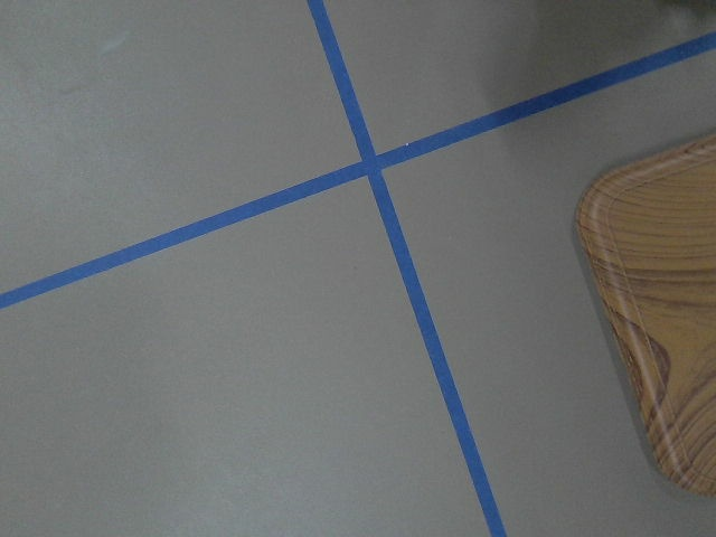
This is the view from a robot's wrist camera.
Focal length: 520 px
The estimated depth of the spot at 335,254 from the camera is 0.348m.
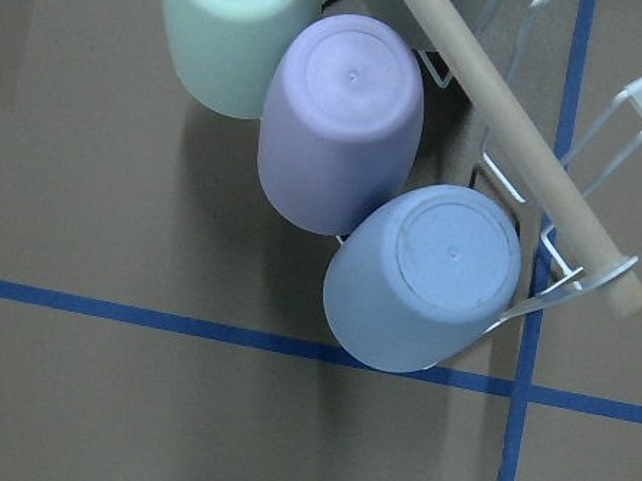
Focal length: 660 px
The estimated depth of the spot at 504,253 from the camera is 0.242m.
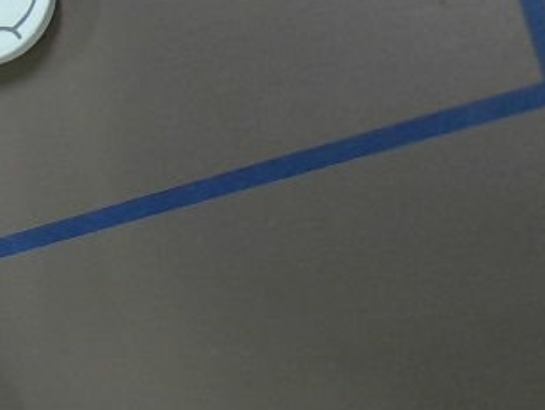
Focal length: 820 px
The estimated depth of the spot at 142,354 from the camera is 0.363m.
